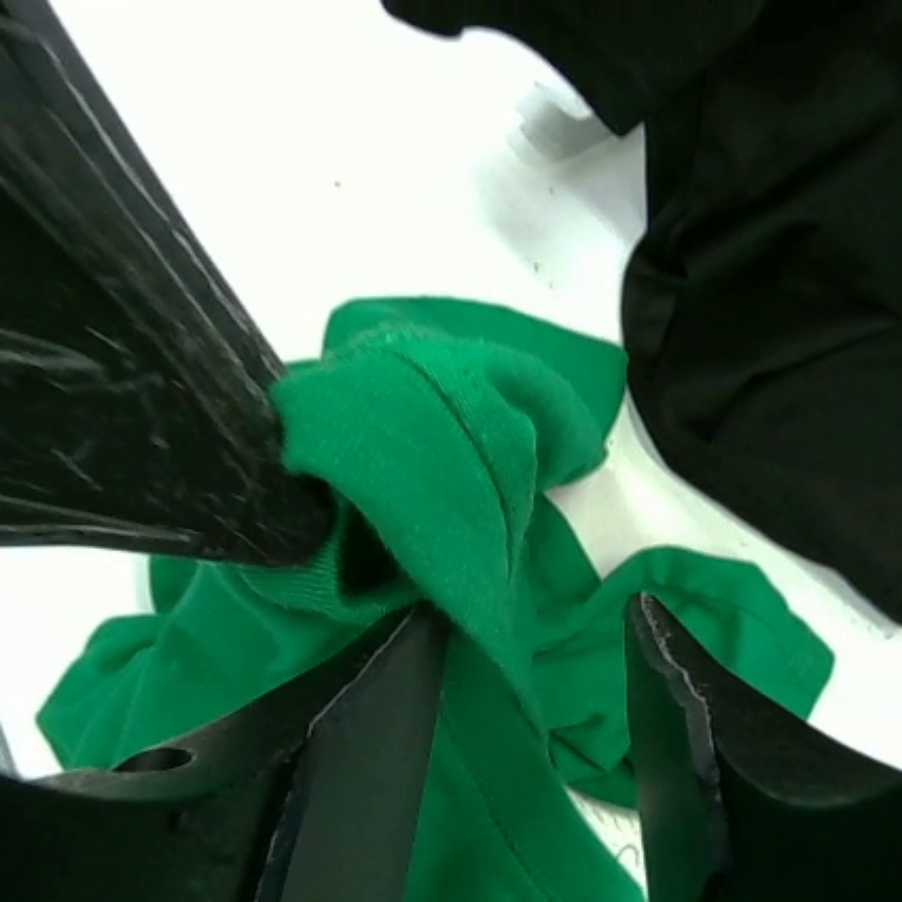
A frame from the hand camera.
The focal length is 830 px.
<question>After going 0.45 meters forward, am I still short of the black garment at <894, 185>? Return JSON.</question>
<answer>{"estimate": false}</answer>
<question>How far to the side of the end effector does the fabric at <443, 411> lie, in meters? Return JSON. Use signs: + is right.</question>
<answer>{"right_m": -0.010}</answer>
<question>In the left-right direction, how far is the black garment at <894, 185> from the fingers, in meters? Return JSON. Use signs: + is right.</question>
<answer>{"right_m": 0.149}</answer>
